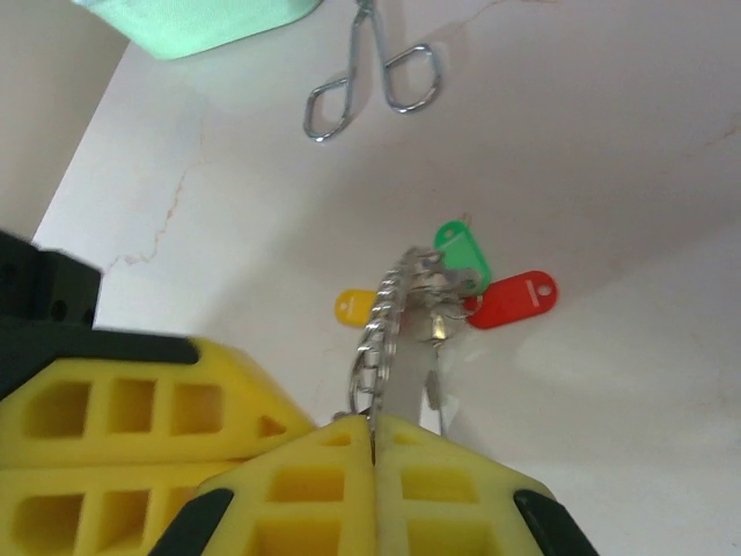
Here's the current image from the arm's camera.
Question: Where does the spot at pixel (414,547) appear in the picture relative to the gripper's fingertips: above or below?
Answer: below

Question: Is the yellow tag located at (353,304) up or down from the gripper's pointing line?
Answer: down

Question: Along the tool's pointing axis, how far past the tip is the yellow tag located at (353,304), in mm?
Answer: 169mm

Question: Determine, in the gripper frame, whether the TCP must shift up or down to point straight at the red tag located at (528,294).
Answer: down

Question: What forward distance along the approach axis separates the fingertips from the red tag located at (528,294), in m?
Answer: 0.131m

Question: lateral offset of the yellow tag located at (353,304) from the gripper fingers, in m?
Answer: 0.012m to the left

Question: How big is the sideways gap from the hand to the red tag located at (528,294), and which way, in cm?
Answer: 7.7cm to the right

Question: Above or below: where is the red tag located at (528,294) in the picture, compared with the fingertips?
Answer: above

